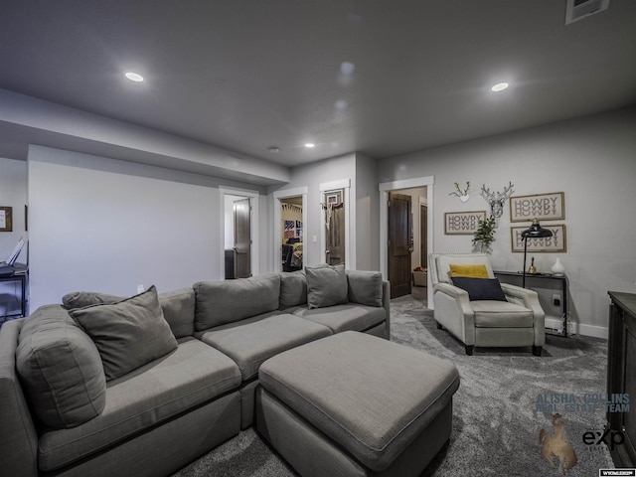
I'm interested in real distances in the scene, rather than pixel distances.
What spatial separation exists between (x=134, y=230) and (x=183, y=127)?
1694mm

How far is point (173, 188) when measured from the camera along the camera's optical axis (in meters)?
4.37

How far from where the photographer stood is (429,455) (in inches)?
53.4

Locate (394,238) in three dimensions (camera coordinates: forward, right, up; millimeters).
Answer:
(5227, 1485, 10)

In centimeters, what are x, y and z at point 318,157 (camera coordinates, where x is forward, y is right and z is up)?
(481, 1, 146)

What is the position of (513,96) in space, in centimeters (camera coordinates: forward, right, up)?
(276, 201, 146)

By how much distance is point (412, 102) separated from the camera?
2871 mm

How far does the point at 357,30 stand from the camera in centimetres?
185

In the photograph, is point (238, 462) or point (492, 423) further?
point (492, 423)

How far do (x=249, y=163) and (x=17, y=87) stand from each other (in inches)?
108

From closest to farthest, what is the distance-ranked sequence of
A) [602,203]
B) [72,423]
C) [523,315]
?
[72,423] → [523,315] → [602,203]

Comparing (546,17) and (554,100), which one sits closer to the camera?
(546,17)

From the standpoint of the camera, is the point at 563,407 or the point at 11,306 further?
the point at 11,306

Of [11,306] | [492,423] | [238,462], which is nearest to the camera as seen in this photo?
[238,462]

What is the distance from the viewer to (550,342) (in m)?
3.04

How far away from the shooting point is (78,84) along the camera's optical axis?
2471 mm

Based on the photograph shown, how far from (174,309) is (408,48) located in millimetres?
2645

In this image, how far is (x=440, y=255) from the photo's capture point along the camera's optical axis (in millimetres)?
3719

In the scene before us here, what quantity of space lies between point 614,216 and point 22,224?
7.72 meters

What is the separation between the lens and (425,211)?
24.0 feet

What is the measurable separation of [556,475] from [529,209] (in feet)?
10.4

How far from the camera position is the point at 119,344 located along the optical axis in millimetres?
1466

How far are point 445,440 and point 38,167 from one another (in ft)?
15.8
